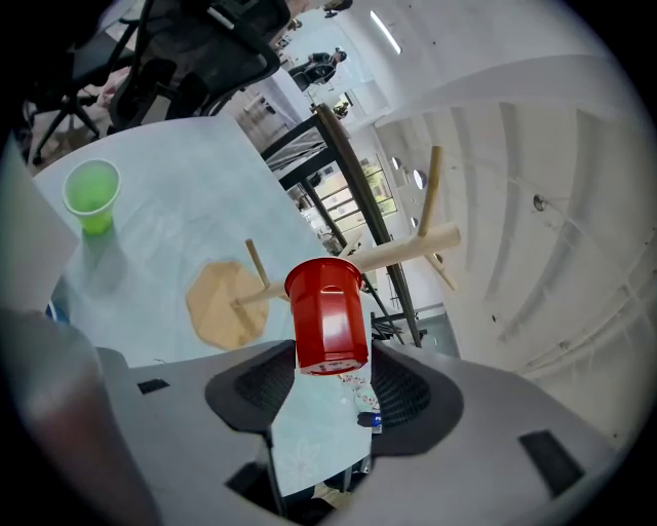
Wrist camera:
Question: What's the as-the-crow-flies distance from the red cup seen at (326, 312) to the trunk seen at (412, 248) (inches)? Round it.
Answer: 4 in

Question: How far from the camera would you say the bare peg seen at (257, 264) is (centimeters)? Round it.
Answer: 17 cm

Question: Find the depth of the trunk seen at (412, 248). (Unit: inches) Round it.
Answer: 5 in

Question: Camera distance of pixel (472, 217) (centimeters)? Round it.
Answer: 353 cm

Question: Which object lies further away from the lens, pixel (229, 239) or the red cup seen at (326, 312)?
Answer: pixel (229, 239)

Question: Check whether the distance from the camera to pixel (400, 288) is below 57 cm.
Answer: no

